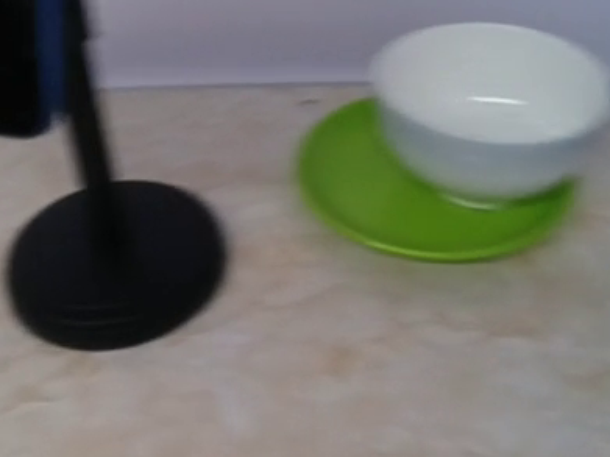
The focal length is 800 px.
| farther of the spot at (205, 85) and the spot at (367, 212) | the spot at (205, 85) |
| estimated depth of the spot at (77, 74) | 30.5 cm |
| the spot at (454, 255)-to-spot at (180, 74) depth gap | 18.7 cm |
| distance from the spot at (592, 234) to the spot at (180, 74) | 30.5 cm |
